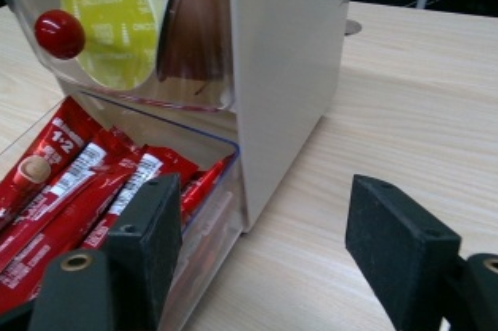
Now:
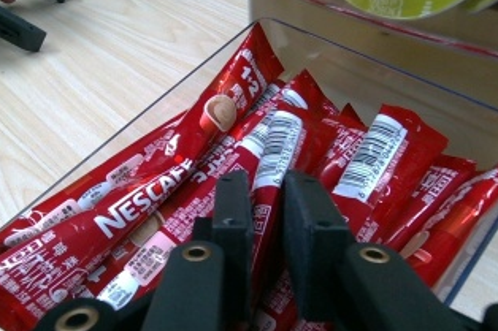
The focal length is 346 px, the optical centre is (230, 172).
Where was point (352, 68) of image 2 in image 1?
[136, 121]
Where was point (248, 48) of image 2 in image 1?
[58, 117]
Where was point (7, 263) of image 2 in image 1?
out of view
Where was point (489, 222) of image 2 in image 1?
[199, 213]
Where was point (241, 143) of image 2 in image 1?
[51, 189]
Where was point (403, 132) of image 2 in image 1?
[159, 164]
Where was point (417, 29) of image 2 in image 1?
[139, 94]
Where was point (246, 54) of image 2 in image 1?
[56, 122]
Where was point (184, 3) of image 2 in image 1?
hidden
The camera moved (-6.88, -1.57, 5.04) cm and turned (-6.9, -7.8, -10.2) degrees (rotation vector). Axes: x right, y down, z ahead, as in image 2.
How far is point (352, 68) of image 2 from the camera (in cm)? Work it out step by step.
Same point in image 1: (136, 121)
Lens distortion: small
With the camera's turn undone = (136, 121) rotated by (6.9, 7.8, 10.2) degrees = (197, 68)
Shift in x = 197 - 352 = -155 px
Pixels from centre = 197 - 230 = -33 px
Depth = (focal length * move right - pixels from centre * move ahead) / shift = (346 * (-6.88) - (-33) * 5.04) / (-155) = (-2380.48 - (-166.32)) / (-155) = -2214.16 / (-155) = 14.3 cm
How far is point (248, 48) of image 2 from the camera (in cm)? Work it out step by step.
Same point in image 1: (58, 117)
Lens distortion: small
With the camera's turn undone = (58, 117) rotated by (6.9, 7.8, 10.2) degrees = (124, 52)
Shift in x = 124 - 248 = -124 px
Pixels from centre = 124 - 230 = -106 px
Depth = (focal length * move right - pixels from centre * move ahead) / shift = (346 * (-6.88) - (-106) * 5.04) / (-124) = (-2380.48 - (-534.24)) / (-124) = -1846.24 / (-124) = 14.9 cm
